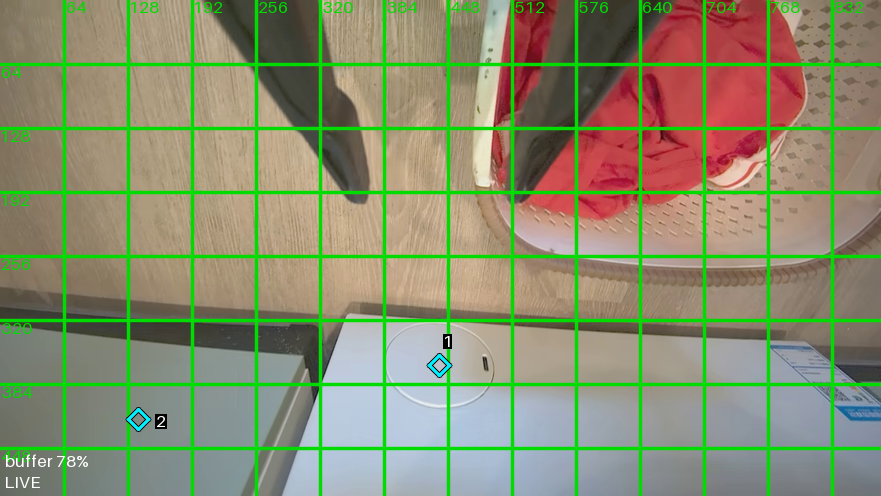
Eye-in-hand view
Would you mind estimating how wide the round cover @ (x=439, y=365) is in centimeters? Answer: 10.8
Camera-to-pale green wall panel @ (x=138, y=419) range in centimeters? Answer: 27.3
